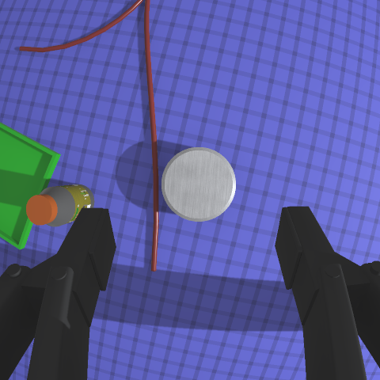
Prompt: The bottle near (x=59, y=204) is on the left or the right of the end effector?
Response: Left, as far as I can tell.

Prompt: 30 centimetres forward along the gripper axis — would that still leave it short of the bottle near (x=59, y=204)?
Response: no

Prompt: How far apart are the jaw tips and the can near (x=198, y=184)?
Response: 24.7 centimetres away.

